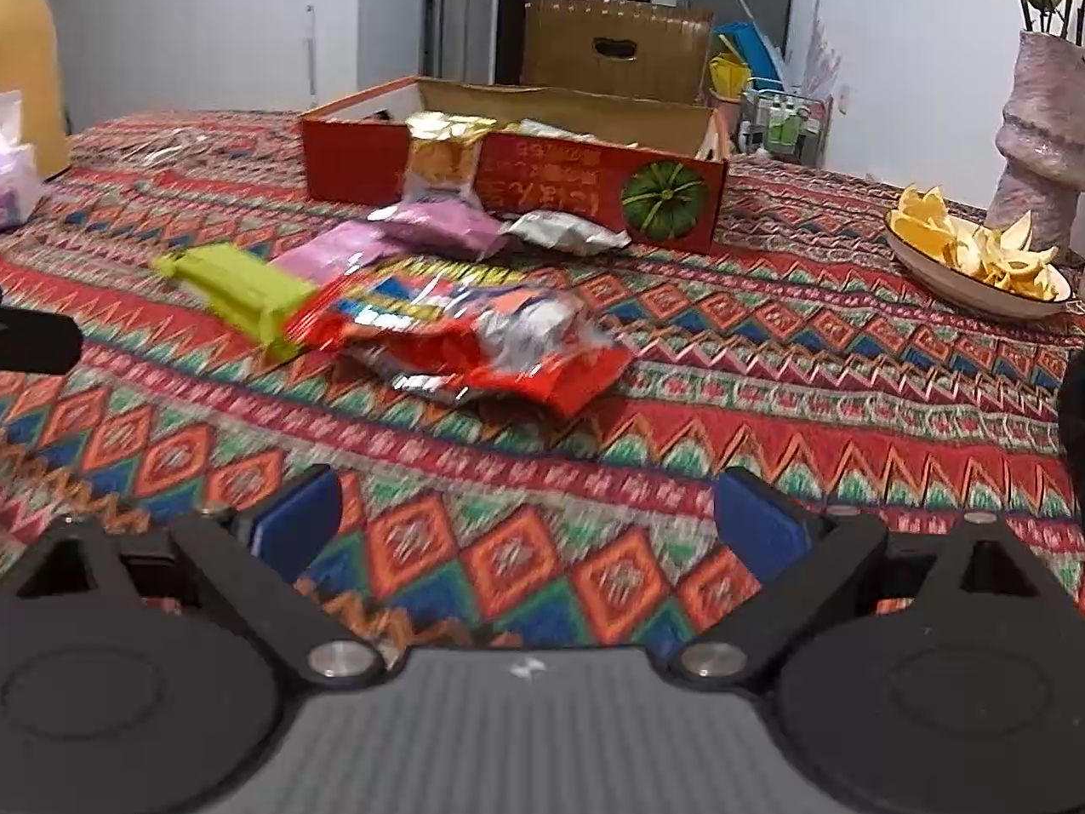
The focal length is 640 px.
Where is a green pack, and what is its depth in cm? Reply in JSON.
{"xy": [252, 295], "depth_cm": 30.0}
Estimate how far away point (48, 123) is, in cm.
52.4
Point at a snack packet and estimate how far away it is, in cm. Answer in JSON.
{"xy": [450, 334], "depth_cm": 26.2}
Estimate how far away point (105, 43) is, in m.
2.803
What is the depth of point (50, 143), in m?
0.535
